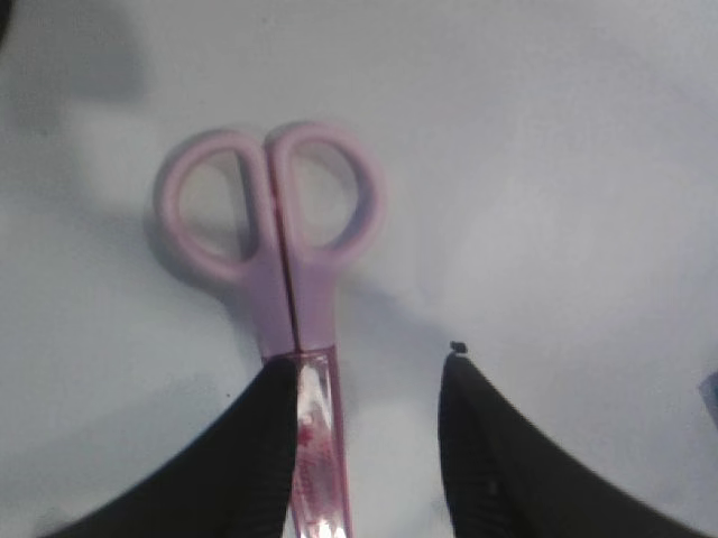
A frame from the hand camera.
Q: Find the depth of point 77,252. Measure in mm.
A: 134 millimeters.
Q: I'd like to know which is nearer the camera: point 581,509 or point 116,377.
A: Point 581,509.
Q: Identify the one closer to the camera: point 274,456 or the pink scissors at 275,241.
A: Point 274,456.
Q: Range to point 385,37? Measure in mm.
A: 131 millimeters.
